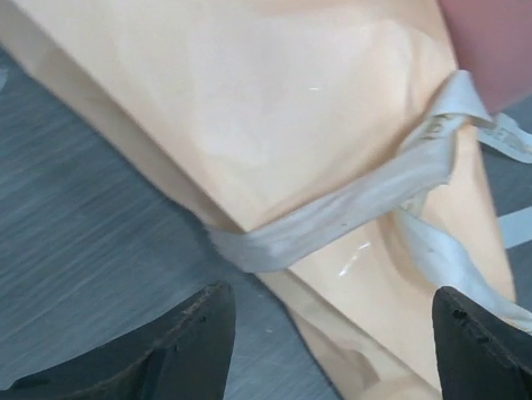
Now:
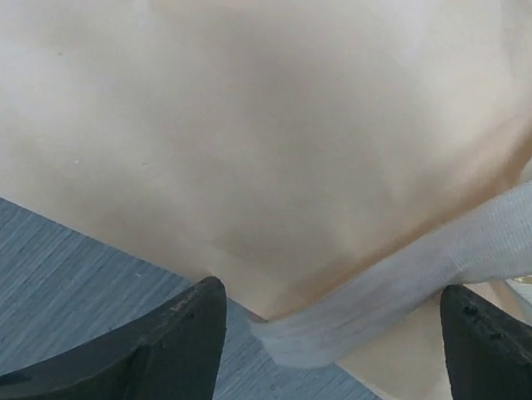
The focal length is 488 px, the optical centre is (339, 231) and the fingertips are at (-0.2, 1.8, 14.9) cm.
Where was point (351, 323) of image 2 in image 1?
[309, 235]
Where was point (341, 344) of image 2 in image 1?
[298, 251]
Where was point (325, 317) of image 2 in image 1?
[291, 229]
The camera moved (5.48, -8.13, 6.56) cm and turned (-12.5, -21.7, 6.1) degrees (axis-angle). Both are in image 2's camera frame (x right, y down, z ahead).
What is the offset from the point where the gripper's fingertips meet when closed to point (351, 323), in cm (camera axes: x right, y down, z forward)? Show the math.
In image 1: (309, 235)
Lens distortion: small
Corrected for the turn = (309, 235) rotated by (12.5, 21.7, -6.1) degrees = (496, 116)
Parallax in y = 116 - 323 = -207 px
Pixels from centre = 116 - 231 = -115 px
Depth = (focal length * move down - pixels from centre * move ahead) / parallax = (488 * (-8.13) - (-115) * 6.56) / (-207) = (-3967.44 - (-754.4)) / (-207) = -3213.04 / (-207) = 15.5 cm
Right of the camera = (x - centre x) * depth / focal length = (351 - 339) * 15.5 / 488 = 0.4 cm
Down from the camera = (y - centre y) * depth / focal length = (323 - 231) * 15.5 / 488 = 2.9 cm
Offset = (right, down, depth) - fingertips = (0.4, 2.9, 15.5) - (-0.2, 1.8, 14.9) = (0.6, 1.1, 0.6) cm
Between the fingers? maybe
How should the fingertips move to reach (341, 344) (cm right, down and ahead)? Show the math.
In image 1: (298, 251)
Lens distortion: small
Corrected for the turn = (298, 251) rotated by (12.5, 21.7, -6.1) degrees = (485, 135)
Parallax in y = 135 - 344 = -209 px
Pixels from centre = 135 - 231 = -96 px
Depth = (focal length * move down - pixels from centre * move ahead) / parallax = (488 * (-8.13) - (-96) * 6.56) / (-209) = (-3967.44 - (-629.76)) / (-209) = -3337.68 / (-209) = 16.0 cm
Right of the camera = (x - centre x) * depth / focal length = (341 - 339) * 16.0 / 488 = 0.1 cm
Down from the camera = (y - centre y) * depth / focal length = (344 - 231) * 16.0 / 488 = 3.7 cm
Offset = (right, down, depth) - fingertips = (0.1, 3.7, 16.0) - (-0.2, 1.8, 14.9) = (0.3, 1.9, 1.1) cm
Between the fingers? no
